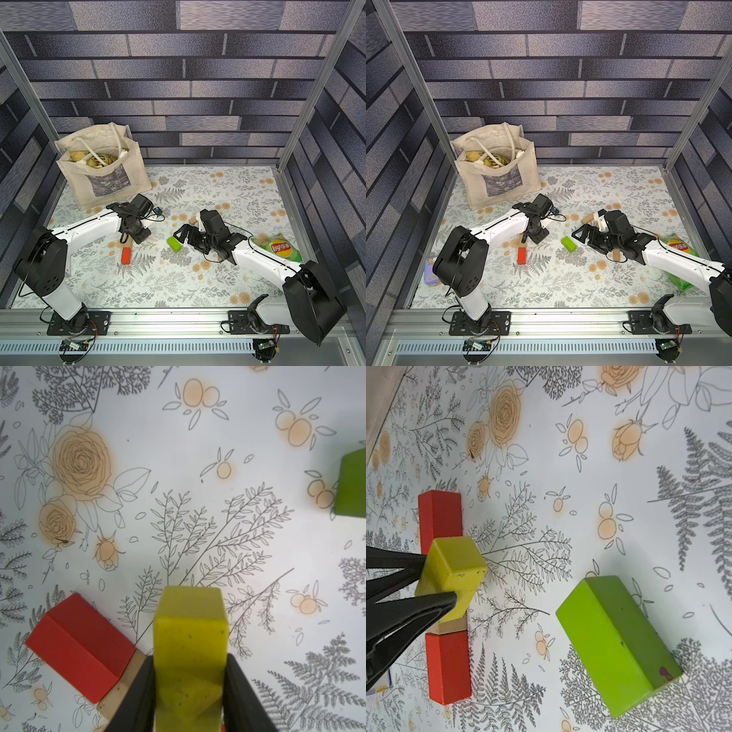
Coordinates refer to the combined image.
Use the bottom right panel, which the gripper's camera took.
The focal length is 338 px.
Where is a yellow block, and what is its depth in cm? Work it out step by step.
Position in the image: (457, 566)
Opposite edges: (423, 569), (477, 589)
Span in the image = √((477 - 423)² + (589 - 569)²) = 58 px
Real span ≈ 4.0 cm
Depth = focal length × real span / span in the image = 338 × 4.0 / 58 = 23.3 cm
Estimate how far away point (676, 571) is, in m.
0.167
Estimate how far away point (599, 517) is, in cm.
20.0
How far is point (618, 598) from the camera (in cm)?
17.8
